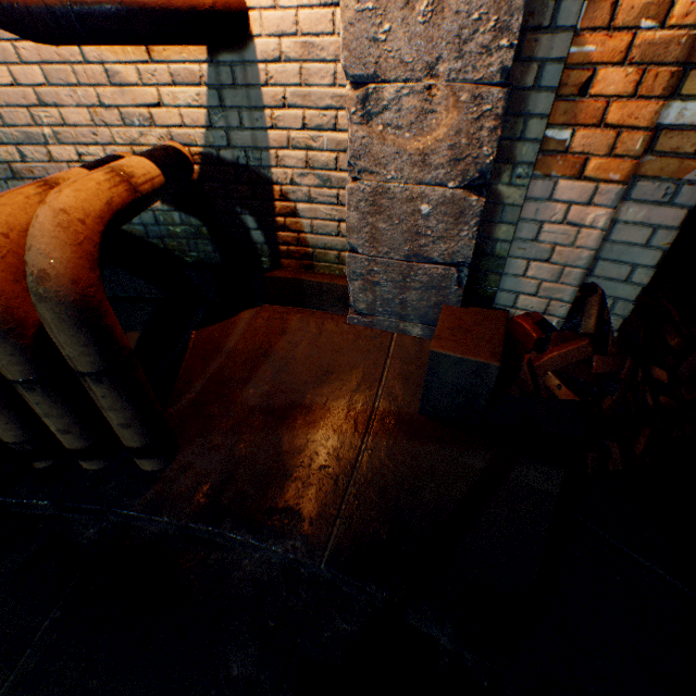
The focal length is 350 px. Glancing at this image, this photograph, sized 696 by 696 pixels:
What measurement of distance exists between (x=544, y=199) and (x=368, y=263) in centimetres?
89

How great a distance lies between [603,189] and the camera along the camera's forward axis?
145cm

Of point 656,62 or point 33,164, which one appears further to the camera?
point 33,164

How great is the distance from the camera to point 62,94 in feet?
6.18

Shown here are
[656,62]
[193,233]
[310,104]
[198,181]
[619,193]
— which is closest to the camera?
[656,62]

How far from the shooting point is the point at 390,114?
1.50m

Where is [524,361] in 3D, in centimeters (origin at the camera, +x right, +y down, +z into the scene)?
(98, 8, 193)

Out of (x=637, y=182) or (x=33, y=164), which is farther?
(x=33, y=164)

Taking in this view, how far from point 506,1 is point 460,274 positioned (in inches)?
40.9

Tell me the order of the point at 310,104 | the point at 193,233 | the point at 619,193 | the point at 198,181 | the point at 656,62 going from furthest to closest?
the point at 193,233
the point at 198,181
the point at 310,104
the point at 619,193
the point at 656,62

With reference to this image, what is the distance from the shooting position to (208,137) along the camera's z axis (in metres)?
1.93

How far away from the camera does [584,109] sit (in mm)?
1333

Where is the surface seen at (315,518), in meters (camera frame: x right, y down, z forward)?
(-0.15, 0.80, 1.64)

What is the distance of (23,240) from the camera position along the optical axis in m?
1.33

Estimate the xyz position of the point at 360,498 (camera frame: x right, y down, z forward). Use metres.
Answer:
(0.06, 0.74, 1.70)

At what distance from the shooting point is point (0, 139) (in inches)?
79.8

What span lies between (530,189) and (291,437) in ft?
5.57

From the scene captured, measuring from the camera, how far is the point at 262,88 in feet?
5.73

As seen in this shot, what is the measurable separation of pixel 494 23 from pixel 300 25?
2.80ft

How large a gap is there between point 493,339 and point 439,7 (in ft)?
4.36

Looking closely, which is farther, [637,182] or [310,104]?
[310,104]

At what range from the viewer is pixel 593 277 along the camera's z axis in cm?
179

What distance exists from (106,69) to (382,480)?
2543 millimetres
